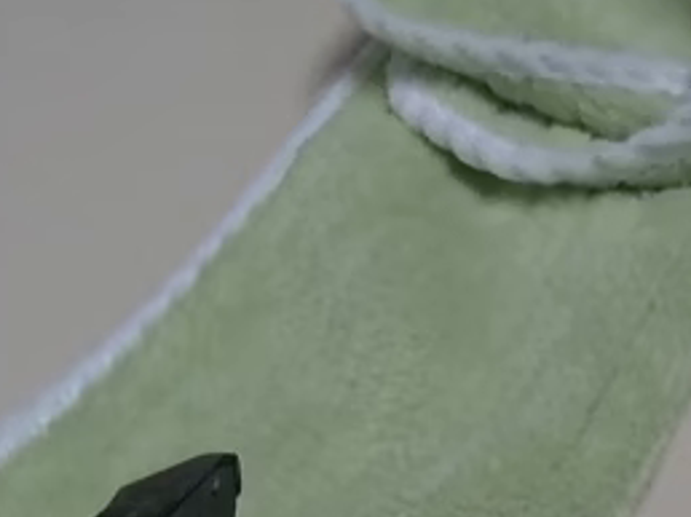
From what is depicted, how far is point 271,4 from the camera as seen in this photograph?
395 millimetres

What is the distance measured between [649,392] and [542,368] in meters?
0.02

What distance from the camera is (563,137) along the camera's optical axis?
10.51 inches

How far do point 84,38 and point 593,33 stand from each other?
0.659 feet

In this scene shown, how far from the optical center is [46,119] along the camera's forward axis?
14.45 inches

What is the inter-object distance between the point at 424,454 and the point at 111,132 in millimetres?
184

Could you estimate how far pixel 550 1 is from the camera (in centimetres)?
29.0

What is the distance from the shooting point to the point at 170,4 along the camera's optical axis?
41.1 cm

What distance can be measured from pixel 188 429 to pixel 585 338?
0.289 feet

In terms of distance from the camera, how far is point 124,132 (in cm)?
35.2

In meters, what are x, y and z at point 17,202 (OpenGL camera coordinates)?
(-0.098, 0.016, -0.335)

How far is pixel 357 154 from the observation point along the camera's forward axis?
27.4cm

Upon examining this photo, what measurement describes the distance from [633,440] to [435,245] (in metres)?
0.07

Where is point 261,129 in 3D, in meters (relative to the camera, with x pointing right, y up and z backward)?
(-0.025, 0.038, -0.337)

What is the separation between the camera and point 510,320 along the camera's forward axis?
0.24m

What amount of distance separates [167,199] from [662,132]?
0.14 meters

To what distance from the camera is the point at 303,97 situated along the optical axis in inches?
13.61

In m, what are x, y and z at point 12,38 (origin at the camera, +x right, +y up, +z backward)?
(-0.122, 0.080, -0.415)
